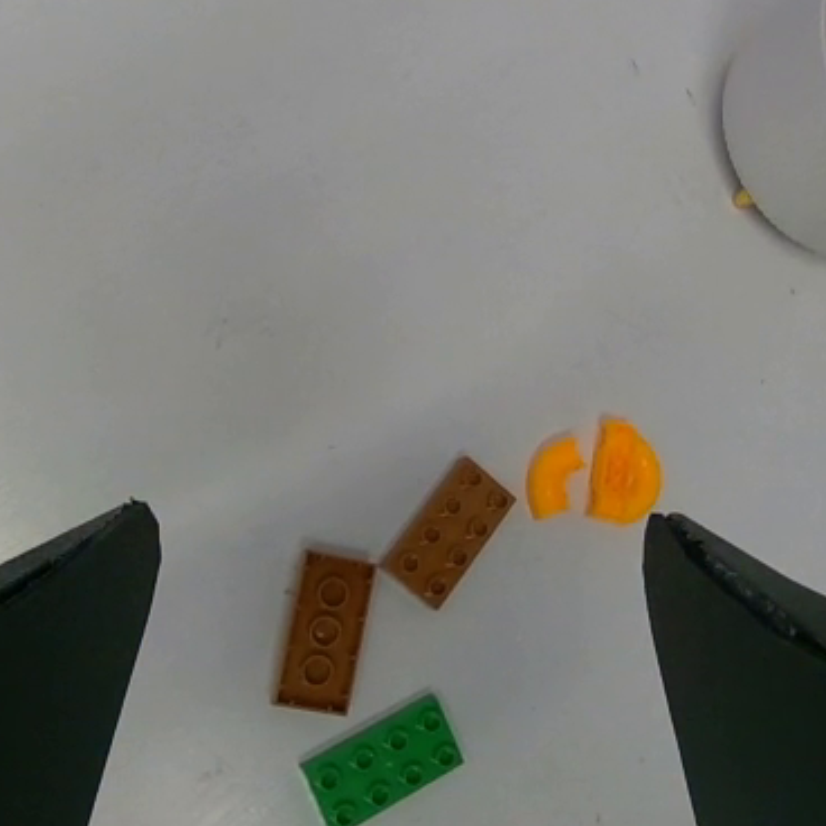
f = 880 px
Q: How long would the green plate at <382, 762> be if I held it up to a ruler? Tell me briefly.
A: I'd say 6.4 centimetres.
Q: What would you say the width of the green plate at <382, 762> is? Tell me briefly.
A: Roughly 3.5 centimetres.
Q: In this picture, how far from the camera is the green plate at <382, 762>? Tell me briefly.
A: The green plate at <382, 762> sits about 36.7 centimetres away.
